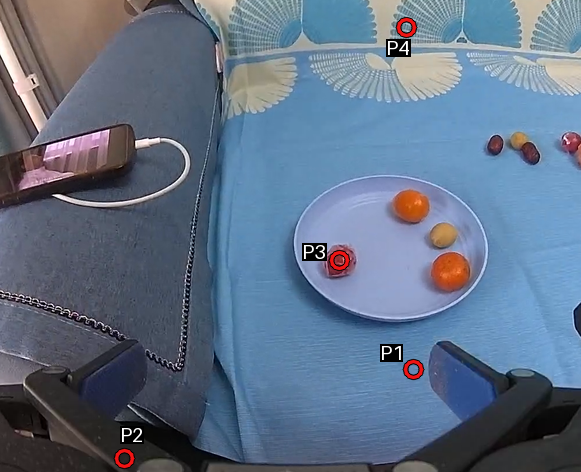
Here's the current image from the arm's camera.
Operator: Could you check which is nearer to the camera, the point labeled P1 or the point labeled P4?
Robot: The point labeled P1
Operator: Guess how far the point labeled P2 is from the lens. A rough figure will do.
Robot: ~6 cm
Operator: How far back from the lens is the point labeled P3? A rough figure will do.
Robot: ~42 cm
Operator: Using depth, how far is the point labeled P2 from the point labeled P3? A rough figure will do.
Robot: ~37 cm
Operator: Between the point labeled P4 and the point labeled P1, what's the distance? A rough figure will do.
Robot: ~63 cm
